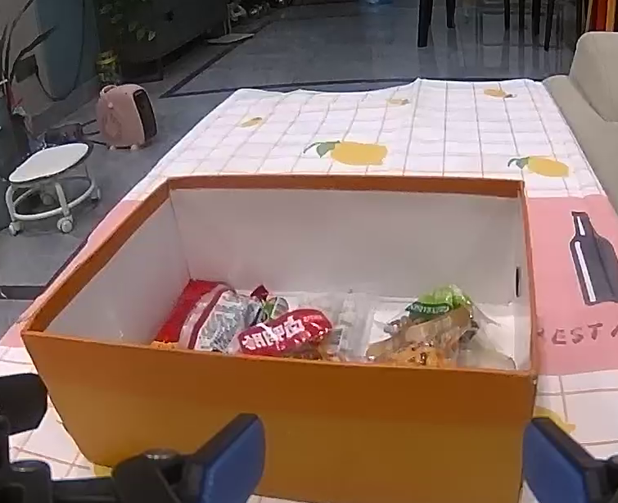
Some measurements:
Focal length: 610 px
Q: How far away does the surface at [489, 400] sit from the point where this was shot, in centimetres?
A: About 26.8cm.
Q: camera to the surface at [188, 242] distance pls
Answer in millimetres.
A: About 535mm.
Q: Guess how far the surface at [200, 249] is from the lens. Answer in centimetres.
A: About 53.4cm.
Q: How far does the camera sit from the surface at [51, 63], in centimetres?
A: About 266.3cm.
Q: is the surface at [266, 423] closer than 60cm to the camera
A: Yes.
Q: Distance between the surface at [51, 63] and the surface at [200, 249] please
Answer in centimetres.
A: About 258.0cm.
